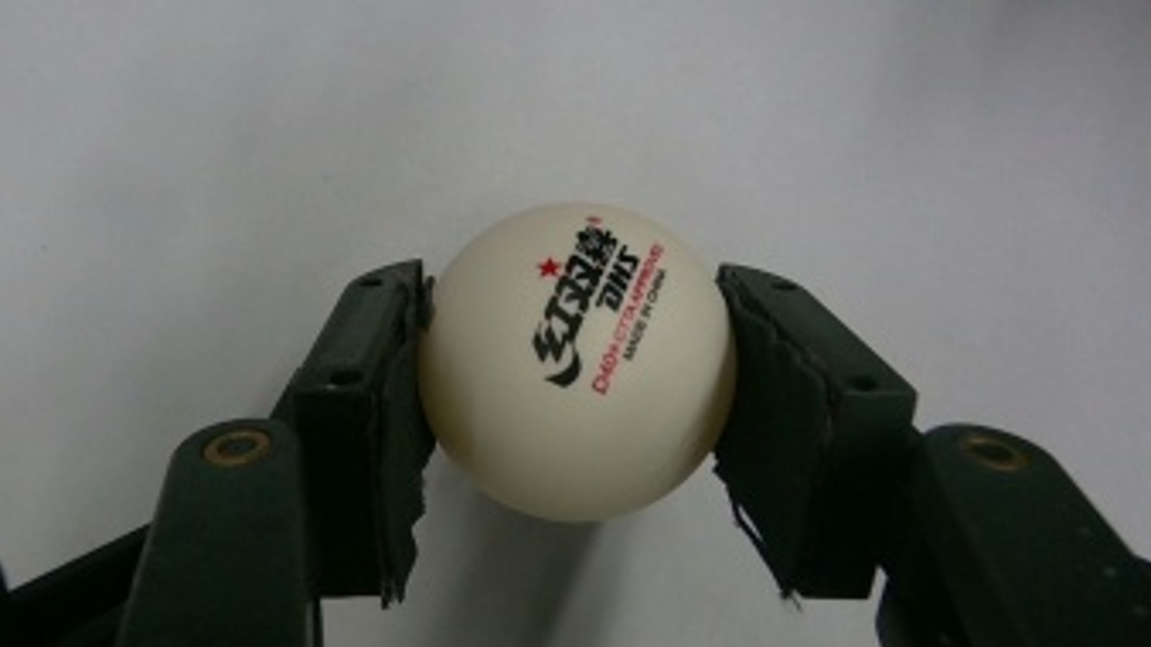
Would the white table tennis ball make it through a 3 inches-wide passage?
Answer:
yes
